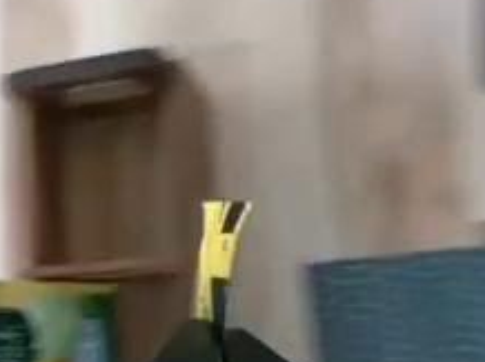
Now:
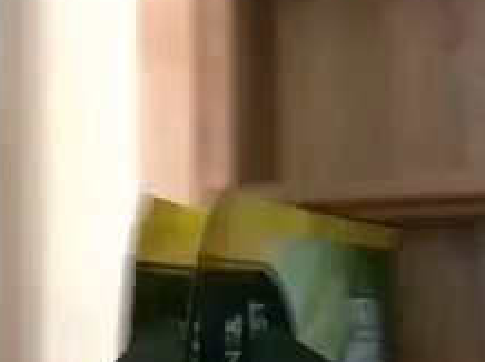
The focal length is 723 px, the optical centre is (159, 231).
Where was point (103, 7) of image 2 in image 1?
out of view
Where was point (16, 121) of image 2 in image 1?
out of view
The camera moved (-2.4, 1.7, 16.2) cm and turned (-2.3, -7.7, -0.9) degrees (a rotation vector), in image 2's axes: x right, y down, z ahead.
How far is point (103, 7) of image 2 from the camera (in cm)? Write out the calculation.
In image 1: out of view, so can't triangulate
Depth ≈ 21.9 cm
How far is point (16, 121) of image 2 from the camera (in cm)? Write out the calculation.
In image 1: out of view, so can't triangulate
Depth ≈ 22.9 cm
